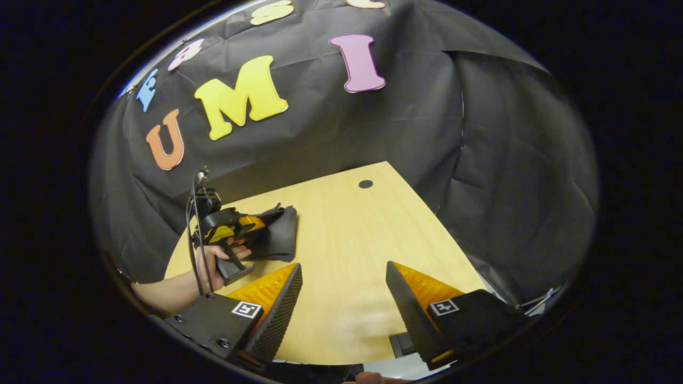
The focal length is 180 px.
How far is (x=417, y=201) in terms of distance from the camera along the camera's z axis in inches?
20.20

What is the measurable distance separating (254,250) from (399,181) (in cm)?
57.2

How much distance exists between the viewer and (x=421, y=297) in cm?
8.5

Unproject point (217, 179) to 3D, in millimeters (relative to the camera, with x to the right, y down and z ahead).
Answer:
(-549, -84, 602)

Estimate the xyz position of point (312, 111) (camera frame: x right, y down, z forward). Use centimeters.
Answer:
(-10.7, -34.5, 54.1)

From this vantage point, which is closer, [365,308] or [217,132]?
[365,308]

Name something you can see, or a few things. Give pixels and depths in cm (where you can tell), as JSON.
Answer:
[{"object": "pale wood-grain table", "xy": [341, 240], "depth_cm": 44.8}, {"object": "cable", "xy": [192, 257]}]

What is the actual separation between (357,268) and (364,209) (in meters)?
0.224

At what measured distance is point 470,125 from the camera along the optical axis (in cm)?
55.9

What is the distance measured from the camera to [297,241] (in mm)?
475

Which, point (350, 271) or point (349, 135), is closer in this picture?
point (350, 271)

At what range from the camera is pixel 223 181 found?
24.12 inches

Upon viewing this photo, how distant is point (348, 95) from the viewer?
521 millimetres

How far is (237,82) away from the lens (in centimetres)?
40.4

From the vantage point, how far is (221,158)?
556 millimetres

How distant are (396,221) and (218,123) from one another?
750 mm

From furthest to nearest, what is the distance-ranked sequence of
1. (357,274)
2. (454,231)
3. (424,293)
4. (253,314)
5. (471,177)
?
(454,231)
(471,177)
(357,274)
(424,293)
(253,314)

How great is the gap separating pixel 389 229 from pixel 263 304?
0.412 metres
